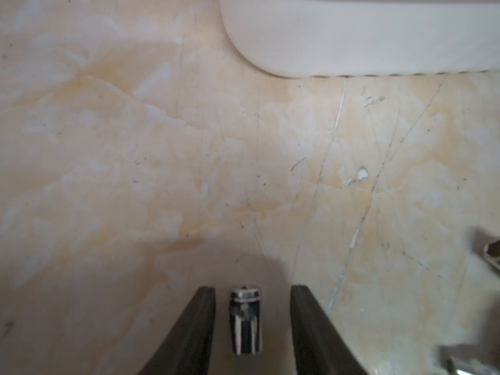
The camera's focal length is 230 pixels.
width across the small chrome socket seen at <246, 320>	1.2cm
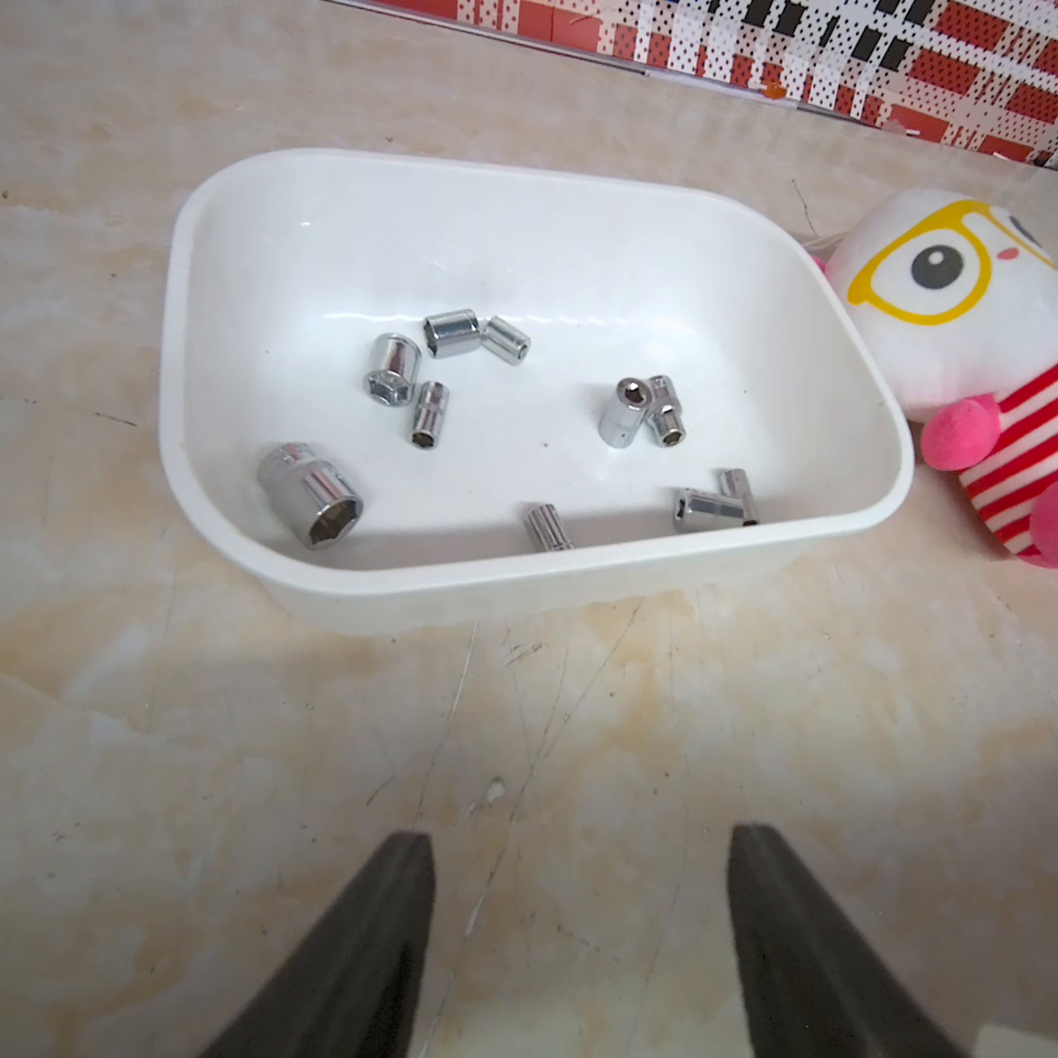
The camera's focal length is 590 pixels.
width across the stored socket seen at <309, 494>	2.4cm
